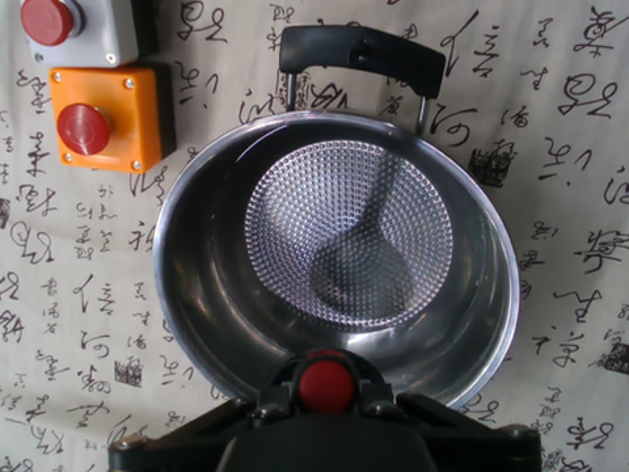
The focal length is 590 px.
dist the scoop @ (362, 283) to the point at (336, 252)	1.5 inches
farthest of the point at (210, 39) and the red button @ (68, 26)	the point at (210, 39)
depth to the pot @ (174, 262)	19.3 inches
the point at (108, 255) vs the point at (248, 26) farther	the point at (108, 255)
